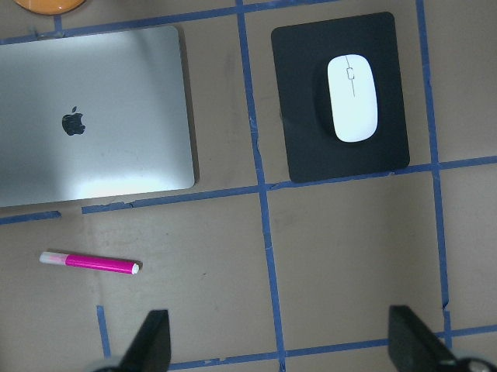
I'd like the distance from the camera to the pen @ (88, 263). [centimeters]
49.7
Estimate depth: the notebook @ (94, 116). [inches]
19.1
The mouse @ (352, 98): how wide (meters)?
0.059
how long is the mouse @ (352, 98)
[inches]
4.4
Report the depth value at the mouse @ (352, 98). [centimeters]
46.3
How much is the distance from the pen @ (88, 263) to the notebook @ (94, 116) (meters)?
0.201
